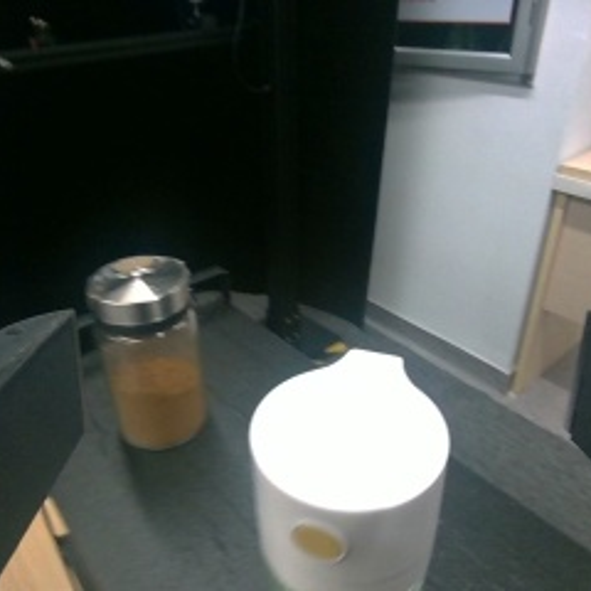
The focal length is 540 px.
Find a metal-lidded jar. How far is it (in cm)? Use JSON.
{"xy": [139, 289], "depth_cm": 47.9}
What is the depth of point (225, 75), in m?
1.416
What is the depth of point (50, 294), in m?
1.285
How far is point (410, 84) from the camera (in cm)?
162.7
